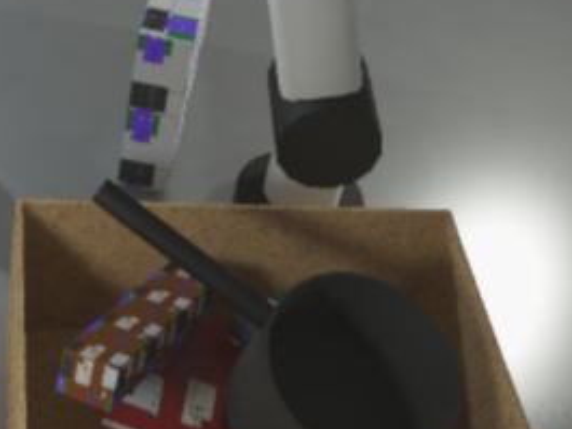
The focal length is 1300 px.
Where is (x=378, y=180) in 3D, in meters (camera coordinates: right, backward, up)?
(0.106, -1.491, 0.040)

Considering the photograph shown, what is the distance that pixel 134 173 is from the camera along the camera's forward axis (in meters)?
1.391

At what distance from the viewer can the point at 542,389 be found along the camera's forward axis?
1.310 m

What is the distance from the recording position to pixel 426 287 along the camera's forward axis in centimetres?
126.4

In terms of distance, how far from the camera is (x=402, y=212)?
1.202 metres

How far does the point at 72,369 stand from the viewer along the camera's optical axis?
983mm

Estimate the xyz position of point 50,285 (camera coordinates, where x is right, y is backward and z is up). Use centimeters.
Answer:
(-21.6, -119.5, -6.5)

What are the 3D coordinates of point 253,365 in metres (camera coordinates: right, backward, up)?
(-0.025, -1.026, -0.118)

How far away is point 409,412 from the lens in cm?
112.6

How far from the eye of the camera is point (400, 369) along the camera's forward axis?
3.712 feet

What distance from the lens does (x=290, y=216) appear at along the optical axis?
1182 mm

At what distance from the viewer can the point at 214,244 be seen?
1192 millimetres
